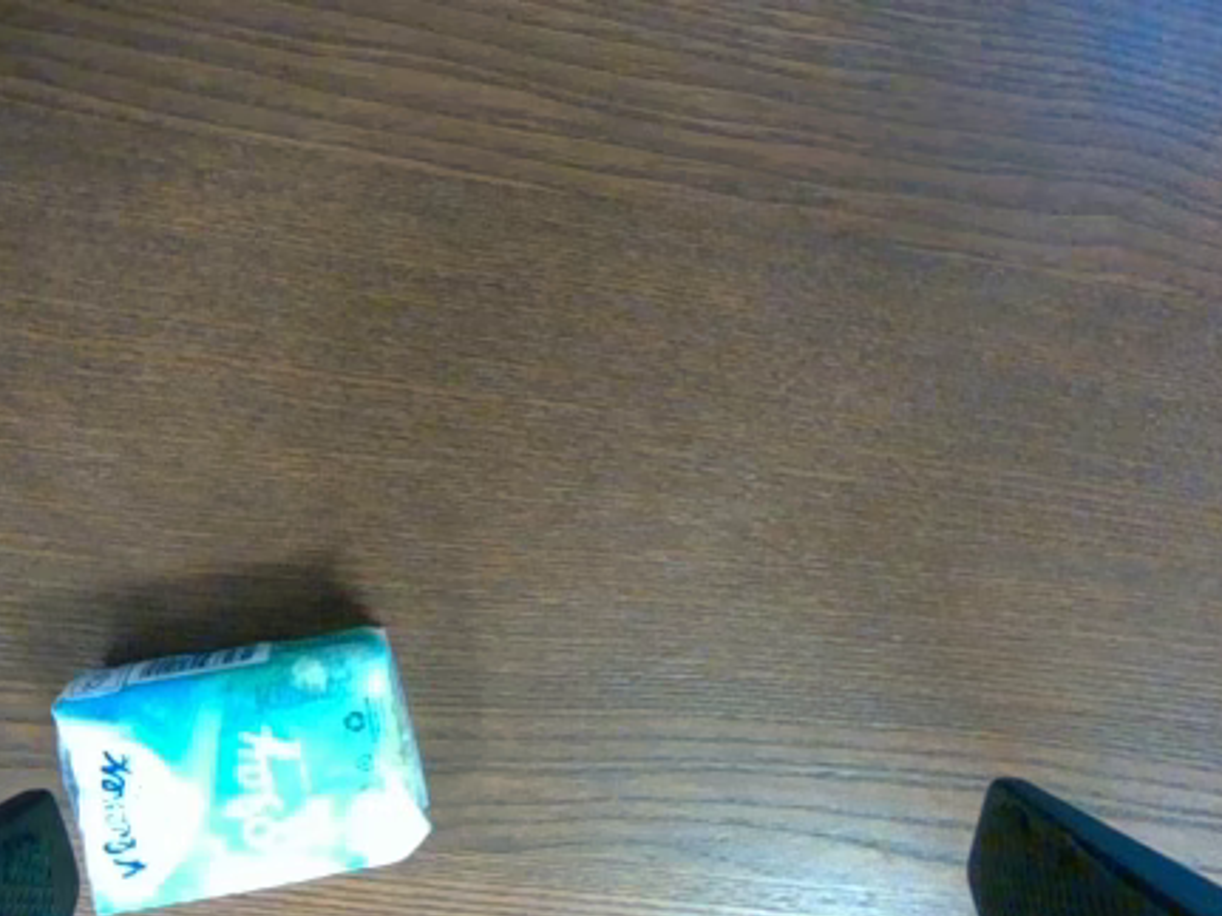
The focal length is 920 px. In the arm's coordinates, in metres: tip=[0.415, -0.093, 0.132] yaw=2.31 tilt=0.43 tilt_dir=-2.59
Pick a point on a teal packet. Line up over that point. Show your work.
Teal packet: at (239, 761)
Where the gripper would land: (480, 626)
Offset right in the image ≈ -0.054 m
Offset up in the image ≈ -0.025 m
Image right, in the arm's axes = (cos(yaw), sin(yaw)) = (cos(2.31), sin(2.31)) = (-0.674, 0.739)
Image up, in the arm's axes = (-sin(yaw), cos(yaw)) = (-0.739, -0.674)
Move = offset right · image right + offset up · image up = -0.054 · (-0.674, 0.739) + (-0.025) · (-0.739, -0.674) = (0.055, -0.023) m
Target = tip + move = (0.415, -0.093) + (0.055, -0.023) = (0.470, -0.116) m
Length of the move = √(0.055² + (-0.023)²) = 0.060 m
Lined up to begin with (within 0.02 m)? 0.060 ≥ 0.02, so no
